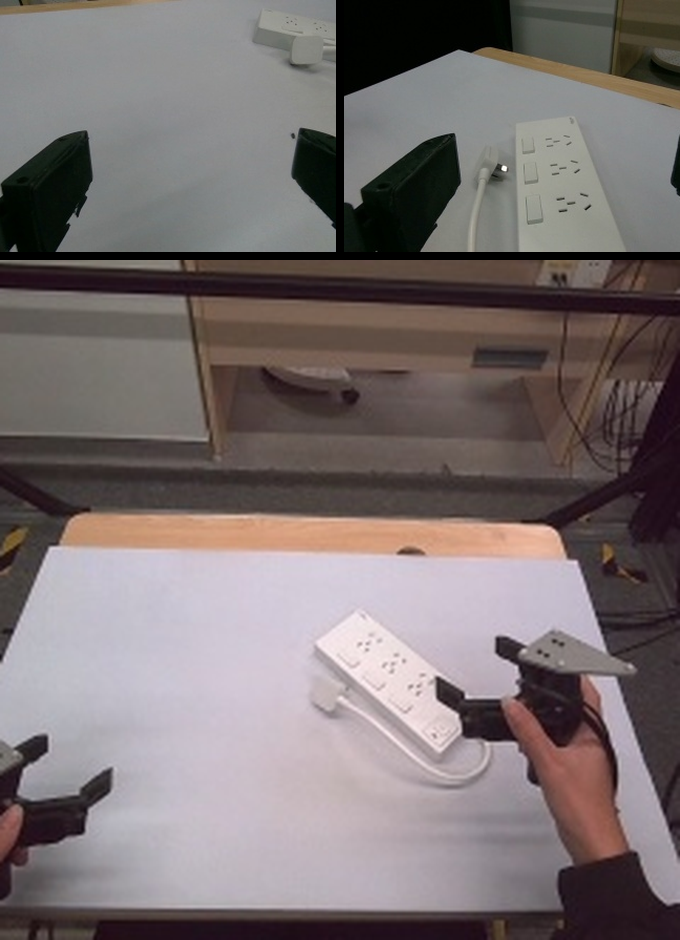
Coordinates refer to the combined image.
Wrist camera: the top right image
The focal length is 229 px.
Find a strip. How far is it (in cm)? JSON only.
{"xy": [554, 158], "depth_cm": 25.9}
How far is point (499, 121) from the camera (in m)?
0.367
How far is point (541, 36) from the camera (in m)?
1.669
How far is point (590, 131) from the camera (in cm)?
33.0
